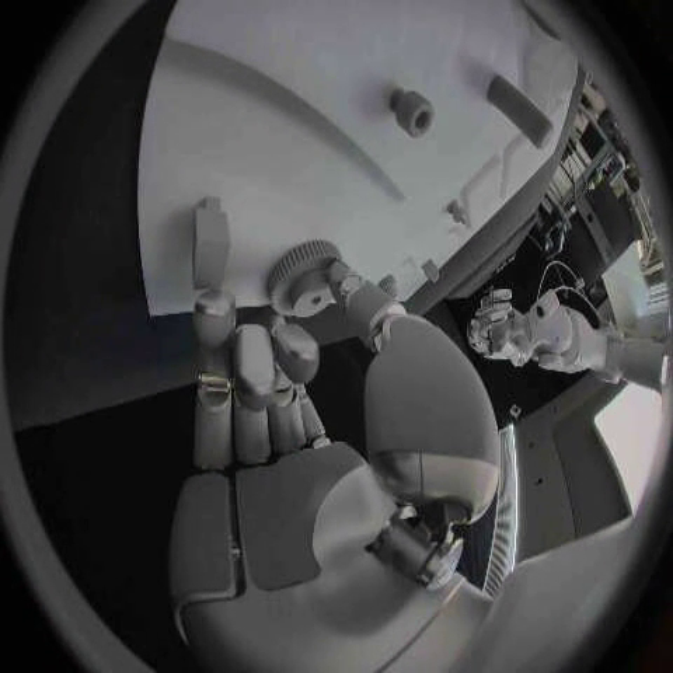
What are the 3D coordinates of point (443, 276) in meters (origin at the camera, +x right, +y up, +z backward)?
(0.278, 0.117, -0.410)

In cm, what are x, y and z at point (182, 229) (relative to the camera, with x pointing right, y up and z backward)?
(-6.8, 3.9, -6.5)

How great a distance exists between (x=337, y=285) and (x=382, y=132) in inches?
2.74

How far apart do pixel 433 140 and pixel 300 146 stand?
0.077 metres

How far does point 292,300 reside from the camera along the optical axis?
0.405 feet

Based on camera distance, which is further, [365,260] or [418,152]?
[365,260]

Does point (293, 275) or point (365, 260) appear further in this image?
point (365, 260)

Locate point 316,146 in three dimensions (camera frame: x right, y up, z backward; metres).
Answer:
(-0.007, 0.066, -0.067)

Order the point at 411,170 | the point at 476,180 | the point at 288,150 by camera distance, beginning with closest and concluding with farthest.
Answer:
the point at 288,150 < the point at 411,170 < the point at 476,180

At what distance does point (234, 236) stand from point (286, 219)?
0.028m

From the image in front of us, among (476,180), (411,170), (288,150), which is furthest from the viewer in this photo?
(476,180)

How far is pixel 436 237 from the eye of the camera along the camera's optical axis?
0.645ft

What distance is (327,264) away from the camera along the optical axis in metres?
0.121

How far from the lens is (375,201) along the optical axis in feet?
0.362

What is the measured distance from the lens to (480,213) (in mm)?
187

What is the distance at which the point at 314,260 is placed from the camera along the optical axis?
0.113 meters

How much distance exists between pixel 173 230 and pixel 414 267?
0.228 m

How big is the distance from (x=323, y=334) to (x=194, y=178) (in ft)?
0.817

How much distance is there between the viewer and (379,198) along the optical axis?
11.0 cm

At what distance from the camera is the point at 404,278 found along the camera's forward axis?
0.255 meters

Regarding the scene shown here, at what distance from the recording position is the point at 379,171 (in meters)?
0.092

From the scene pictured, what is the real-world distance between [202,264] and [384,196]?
112mm
